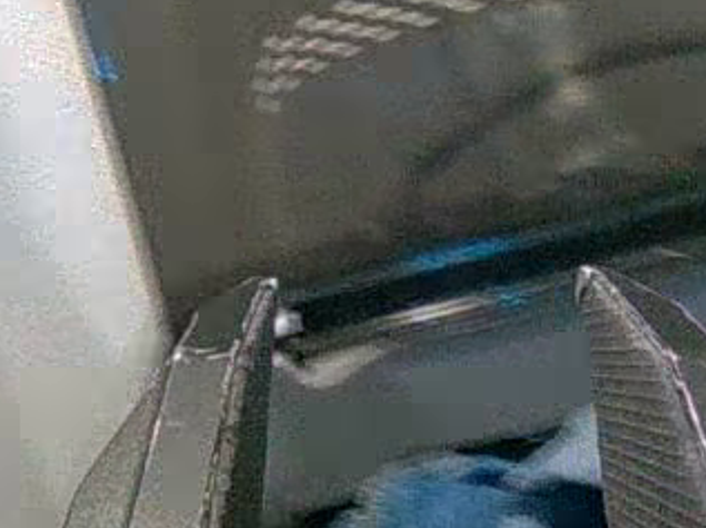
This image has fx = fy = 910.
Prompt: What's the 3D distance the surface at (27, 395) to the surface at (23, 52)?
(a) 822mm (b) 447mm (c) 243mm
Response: (c) 243mm

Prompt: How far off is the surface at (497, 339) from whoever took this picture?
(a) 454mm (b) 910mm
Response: (a) 454mm

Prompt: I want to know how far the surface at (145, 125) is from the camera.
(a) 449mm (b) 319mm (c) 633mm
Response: (a) 449mm

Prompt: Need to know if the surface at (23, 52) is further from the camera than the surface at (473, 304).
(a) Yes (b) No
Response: (a) Yes

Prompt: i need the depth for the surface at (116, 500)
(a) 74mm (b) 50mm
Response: (a) 74mm

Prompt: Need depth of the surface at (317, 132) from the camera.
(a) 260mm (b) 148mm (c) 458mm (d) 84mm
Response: (c) 458mm

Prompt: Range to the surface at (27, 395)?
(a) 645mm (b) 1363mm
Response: (a) 645mm

